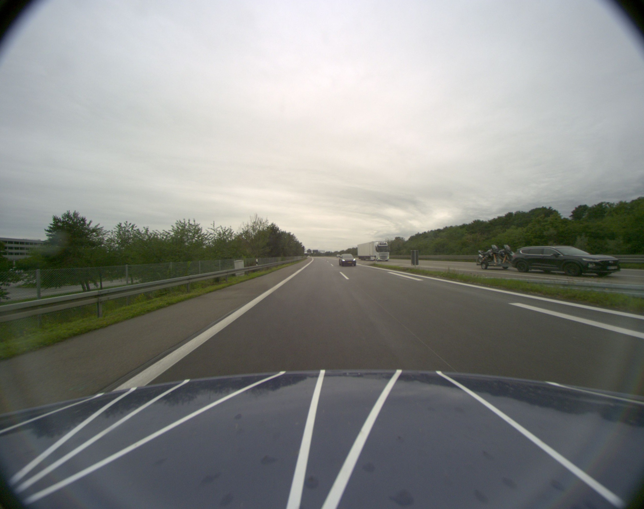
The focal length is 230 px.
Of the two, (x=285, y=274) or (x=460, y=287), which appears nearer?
(x=460, y=287)

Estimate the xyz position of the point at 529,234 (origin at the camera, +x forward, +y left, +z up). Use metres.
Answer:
(24.85, -22.63, 2.42)

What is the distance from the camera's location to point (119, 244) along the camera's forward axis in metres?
38.4

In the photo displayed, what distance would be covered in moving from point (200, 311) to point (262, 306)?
1.98 meters

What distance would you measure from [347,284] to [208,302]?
6.95 meters

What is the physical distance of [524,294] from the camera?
799 cm

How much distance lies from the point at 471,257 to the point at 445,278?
9278mm

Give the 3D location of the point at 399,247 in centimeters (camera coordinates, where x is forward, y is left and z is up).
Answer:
(6656, -2244, 269)

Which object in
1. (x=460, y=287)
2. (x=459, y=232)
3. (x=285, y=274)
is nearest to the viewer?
(x=460, y=287)

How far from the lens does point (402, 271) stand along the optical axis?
19.0 m

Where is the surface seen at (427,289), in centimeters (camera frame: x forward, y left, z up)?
(955, -440, -137)

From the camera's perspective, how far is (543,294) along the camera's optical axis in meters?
7.46

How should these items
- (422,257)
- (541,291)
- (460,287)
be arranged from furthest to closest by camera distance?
(422,257) > (460,287) > (541,291)

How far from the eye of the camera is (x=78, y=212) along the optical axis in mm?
28936

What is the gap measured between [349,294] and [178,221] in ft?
74.2

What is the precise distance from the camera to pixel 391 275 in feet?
52.4

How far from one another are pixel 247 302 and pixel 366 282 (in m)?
6.98

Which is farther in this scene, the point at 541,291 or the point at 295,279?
the point at 295,279

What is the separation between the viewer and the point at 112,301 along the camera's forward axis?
633 cm

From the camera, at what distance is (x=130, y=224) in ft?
125

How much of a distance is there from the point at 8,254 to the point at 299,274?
3925cm

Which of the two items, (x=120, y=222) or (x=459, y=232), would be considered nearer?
(x=120, y=222)

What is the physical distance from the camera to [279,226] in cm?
5216
